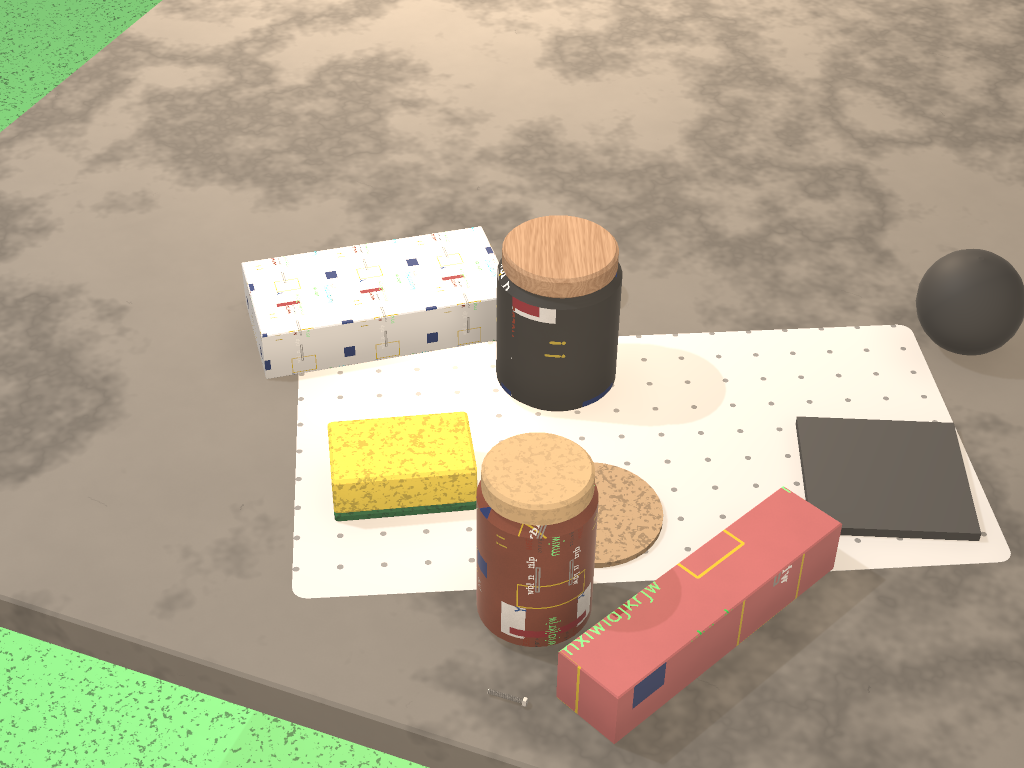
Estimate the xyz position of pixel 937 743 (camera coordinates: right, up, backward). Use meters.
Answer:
(0.225, -0.190, -0.849)

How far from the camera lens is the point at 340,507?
963 mm

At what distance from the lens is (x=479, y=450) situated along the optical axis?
3.353ft

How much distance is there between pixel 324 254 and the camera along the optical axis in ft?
3.684

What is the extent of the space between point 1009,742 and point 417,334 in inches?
18.14

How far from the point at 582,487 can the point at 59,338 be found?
449mm

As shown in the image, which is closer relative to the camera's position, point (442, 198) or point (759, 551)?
point (759, 551)

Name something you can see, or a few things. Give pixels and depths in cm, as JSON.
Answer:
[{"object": "ball", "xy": [970, 302], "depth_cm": 105.4}, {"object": "box", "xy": [372, 301], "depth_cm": 108.1}]

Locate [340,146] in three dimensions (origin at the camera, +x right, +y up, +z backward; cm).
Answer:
(-13.9, 19.3, -130.3)

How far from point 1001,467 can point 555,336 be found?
29.4 cm

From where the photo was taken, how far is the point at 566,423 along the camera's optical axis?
3.422 ft

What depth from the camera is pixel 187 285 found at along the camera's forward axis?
3.789 ft

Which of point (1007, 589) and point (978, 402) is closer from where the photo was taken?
point (1007, 589)

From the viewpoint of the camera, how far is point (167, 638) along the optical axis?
0.899 meters

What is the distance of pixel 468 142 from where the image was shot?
4.299ft

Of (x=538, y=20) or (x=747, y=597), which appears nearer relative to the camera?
(x=747, y=597)

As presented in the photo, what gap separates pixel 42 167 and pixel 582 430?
52.0 cm

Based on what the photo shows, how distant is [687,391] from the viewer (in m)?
1.069
